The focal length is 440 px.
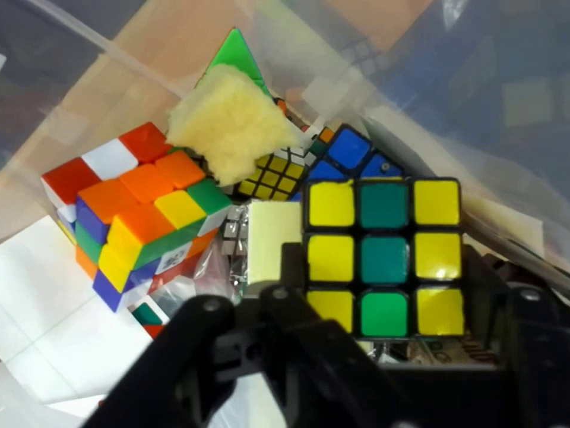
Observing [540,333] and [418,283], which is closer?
[540,333]

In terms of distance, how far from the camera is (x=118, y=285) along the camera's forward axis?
0.647 ft

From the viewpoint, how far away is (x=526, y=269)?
188 mm

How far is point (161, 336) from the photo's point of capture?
10.4 cm

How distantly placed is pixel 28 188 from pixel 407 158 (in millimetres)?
176

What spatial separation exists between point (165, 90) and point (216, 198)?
0.086 m

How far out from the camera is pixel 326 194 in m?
0.153

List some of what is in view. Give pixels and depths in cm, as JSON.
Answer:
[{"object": "mixed-colour cube", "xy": [152, 207], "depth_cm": 18.9}, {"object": "yellow sponge", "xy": [229, 122], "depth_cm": 18.7}]

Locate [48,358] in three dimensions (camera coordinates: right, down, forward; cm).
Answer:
(-11.5, 7.0, 21.6)

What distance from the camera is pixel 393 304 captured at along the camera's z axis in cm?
14.7

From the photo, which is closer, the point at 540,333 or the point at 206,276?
the point at 540,333

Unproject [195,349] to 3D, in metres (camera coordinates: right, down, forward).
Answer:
(-0.020, 0.030, 0.098)

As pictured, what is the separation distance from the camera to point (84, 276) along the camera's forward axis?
226 mm

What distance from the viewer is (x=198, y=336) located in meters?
0.103

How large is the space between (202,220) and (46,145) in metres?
0.078

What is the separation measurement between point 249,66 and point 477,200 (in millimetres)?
129

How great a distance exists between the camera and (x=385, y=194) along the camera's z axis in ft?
0.498

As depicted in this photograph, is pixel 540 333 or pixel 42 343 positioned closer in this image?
pixel 540 333
